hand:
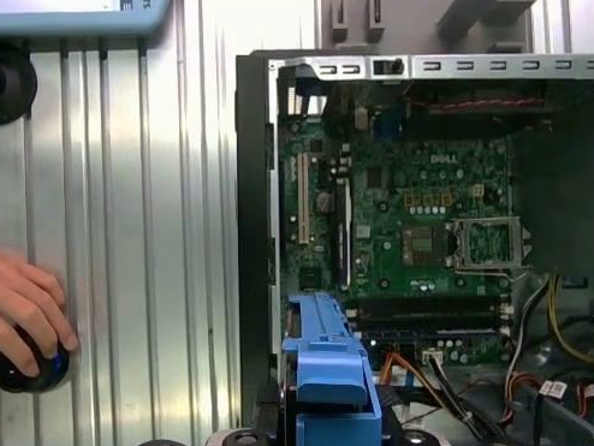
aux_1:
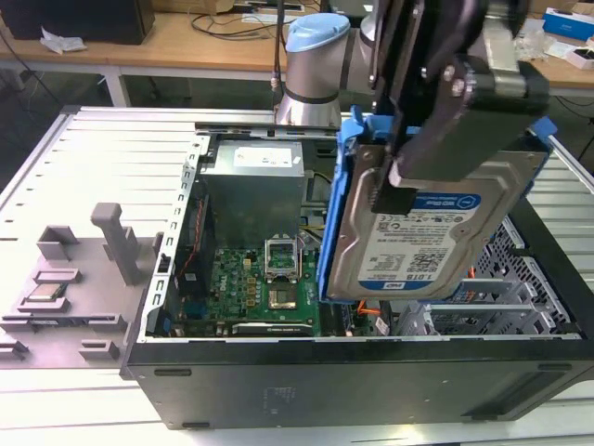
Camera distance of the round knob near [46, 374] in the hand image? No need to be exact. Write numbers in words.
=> Seventeen inches
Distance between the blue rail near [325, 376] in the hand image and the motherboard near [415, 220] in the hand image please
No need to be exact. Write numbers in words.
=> Fourteen inches
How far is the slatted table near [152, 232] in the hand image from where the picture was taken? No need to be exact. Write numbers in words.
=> Nineteen inches
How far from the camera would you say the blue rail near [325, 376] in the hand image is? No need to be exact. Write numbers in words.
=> Five inches
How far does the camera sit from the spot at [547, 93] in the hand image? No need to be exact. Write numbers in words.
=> Fourteen inches
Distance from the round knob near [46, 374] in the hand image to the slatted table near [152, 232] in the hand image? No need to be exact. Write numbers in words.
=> Six inches
